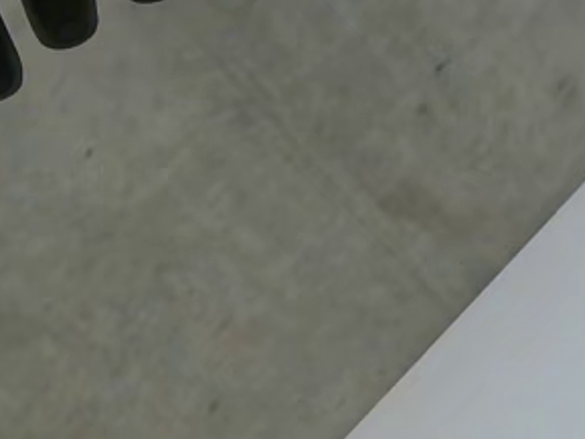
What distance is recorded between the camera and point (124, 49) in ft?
2.129

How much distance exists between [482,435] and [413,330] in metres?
0.205

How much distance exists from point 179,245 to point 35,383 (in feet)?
0.515

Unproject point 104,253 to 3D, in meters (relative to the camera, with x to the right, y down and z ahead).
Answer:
(-0.151, 0.028, 0.637)

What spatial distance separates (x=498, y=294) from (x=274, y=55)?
275 millimetres

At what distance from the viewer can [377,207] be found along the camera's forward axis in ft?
2.257

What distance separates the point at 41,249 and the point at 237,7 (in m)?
0.255

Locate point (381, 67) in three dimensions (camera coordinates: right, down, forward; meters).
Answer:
(0.077, -0.130, 0.694)

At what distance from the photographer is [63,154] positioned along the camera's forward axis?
635 millimetres

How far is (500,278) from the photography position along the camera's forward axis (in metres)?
0.691

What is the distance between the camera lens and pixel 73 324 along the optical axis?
2.065 feet

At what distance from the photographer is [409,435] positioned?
56.9 centimetres

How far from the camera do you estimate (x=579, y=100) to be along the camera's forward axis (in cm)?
73.3

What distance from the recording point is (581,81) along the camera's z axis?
73.5 centimetres

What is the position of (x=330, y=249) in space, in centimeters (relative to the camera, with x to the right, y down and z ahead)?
(3.3, 2.7, 67.7)

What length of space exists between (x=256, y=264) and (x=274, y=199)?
0.056 m

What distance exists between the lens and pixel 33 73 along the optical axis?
0.633 m

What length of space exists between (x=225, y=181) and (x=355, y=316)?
15.9 cm
